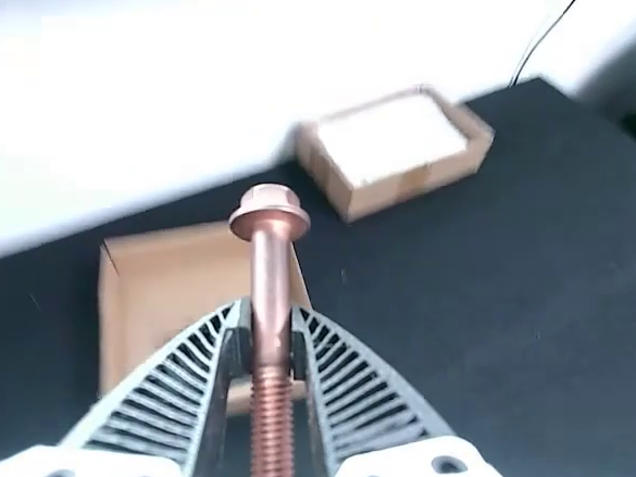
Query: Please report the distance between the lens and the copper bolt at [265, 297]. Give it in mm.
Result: Depth: 131 millimetres.
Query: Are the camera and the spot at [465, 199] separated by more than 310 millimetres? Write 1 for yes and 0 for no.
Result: 1
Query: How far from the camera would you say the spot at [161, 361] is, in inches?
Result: I'd estimate 4.2 inches.
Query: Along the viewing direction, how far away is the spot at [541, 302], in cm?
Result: 48.1 centimetres or so.
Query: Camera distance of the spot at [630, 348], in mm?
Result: The spot at [630, 348] sits about 448 millimetres away.
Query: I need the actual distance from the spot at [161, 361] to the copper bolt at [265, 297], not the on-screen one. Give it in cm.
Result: About 3.3 centimetres.
